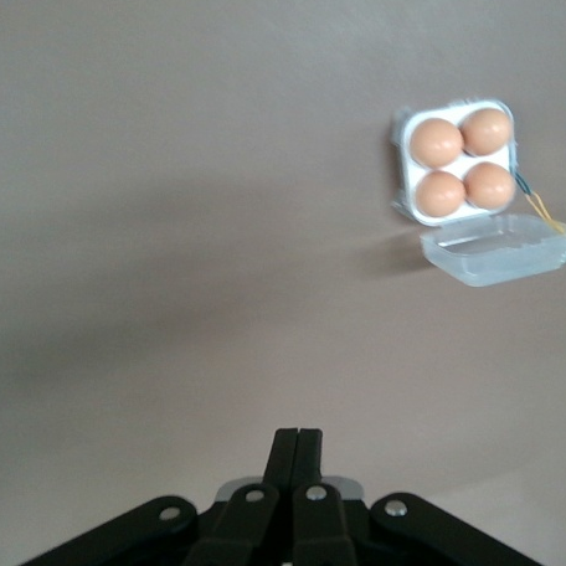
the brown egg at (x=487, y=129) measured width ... 4.0cm.
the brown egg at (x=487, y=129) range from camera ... 40.0cm.
